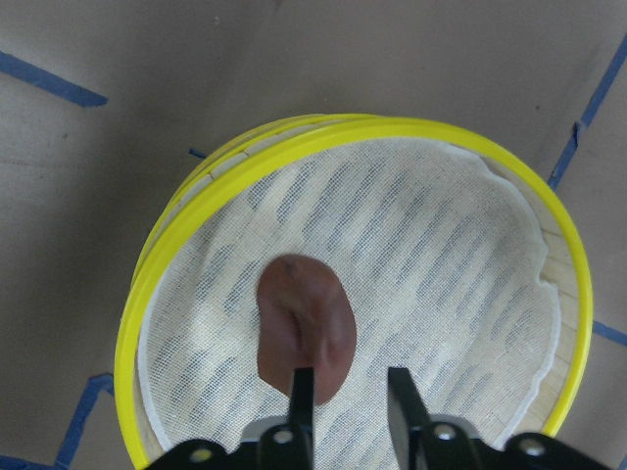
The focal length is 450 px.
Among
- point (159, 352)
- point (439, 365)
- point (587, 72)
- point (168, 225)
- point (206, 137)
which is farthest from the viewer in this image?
point (587, 72)

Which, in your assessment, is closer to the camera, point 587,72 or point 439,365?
point 439,365

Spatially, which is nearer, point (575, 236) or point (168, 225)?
point (168, 225)

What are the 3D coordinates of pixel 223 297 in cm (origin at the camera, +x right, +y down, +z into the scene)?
(-4.3, 2.8, 21.4)

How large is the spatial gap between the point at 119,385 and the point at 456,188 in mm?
178

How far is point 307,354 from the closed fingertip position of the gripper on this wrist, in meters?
0.038

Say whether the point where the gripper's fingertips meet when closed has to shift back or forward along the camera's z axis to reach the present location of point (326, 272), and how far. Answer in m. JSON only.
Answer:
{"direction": "forward", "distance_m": 0.048}

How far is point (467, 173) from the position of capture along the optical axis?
0.724ft

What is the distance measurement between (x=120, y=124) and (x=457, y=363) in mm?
236

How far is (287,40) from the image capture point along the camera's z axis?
0.274 m

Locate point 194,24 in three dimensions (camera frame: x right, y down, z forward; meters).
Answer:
(-0.070, -0.122, 0.261)

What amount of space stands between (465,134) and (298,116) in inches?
4.85

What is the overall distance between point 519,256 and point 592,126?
165 mm

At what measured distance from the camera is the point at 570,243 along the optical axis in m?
0.225

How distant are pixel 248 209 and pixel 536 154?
0.235 metres

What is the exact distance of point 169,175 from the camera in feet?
0.908

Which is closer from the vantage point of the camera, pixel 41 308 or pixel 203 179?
pixel 203 179

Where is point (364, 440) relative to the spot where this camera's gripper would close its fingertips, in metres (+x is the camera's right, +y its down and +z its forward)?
(0.014, 0.054, 0.089)

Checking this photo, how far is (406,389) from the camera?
141mm

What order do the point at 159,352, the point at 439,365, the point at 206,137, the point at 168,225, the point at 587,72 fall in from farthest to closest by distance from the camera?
the point at 587,72, the point at 206,137, the point at 439,365, the point at 159,352, the point at 168,225

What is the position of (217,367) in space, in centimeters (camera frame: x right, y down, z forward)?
(-4.8, 6.4, 22.1)

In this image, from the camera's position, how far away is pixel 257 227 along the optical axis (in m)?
0.209

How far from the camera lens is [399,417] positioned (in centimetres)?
13.3

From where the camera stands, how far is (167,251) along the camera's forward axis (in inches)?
7.00

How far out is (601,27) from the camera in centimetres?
32.1

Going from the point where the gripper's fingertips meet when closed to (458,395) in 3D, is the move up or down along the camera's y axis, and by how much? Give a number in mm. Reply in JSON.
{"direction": "down", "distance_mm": 32}

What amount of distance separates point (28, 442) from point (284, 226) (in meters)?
0.237
